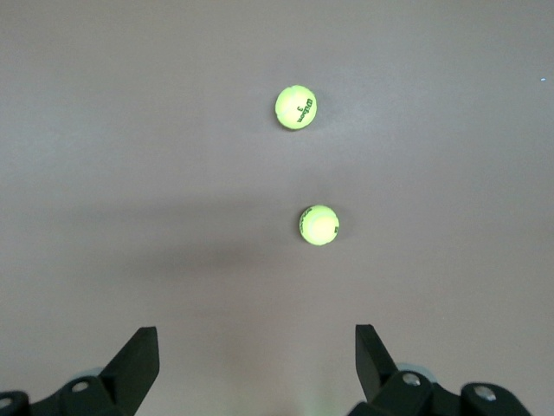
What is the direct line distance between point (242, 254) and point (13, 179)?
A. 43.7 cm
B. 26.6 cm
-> A.
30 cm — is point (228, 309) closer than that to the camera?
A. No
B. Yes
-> A.
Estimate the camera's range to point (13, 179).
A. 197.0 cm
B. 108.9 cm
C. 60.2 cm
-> C.
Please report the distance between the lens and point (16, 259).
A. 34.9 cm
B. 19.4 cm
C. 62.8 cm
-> C.
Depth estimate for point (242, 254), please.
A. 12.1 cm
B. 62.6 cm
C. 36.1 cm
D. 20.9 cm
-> B.
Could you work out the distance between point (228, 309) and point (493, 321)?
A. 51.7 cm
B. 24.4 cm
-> A.
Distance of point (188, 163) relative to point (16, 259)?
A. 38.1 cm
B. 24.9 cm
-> A.
